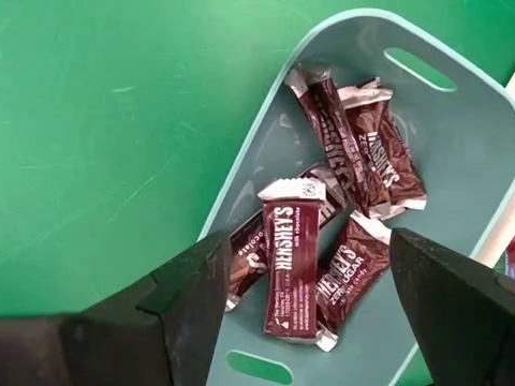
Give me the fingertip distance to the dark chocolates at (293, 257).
2.1 inches
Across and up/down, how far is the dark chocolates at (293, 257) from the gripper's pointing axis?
0.1 inches to the left, 1.2 inches down
